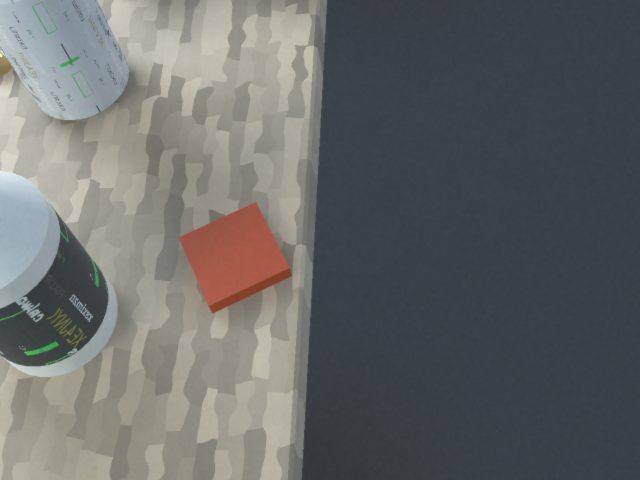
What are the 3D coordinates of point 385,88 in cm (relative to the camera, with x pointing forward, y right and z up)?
(153.7, 11.3, 26.2)

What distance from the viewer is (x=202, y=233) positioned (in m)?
0.48

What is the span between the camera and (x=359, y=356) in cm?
130.3

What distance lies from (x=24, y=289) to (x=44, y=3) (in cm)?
16.0

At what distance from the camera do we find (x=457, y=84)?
152.0 cm

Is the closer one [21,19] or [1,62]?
[21,19]

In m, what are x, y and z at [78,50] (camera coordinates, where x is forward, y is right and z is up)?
(0.495, -0.134, 0.105)

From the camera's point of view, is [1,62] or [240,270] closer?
[240,270]

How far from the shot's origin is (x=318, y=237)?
141.0cm

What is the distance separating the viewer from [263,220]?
18.91 inches

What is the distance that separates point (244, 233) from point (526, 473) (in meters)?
0.84

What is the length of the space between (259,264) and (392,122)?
106.5cm

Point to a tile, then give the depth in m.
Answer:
[235,257], 0.471 m

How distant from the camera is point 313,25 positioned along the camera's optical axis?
0.56 m

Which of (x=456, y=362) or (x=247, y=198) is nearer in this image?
(x=247, y=198)

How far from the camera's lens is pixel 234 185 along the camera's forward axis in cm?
50.5

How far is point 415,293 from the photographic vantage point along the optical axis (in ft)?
4.40

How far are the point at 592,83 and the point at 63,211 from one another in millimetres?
1168
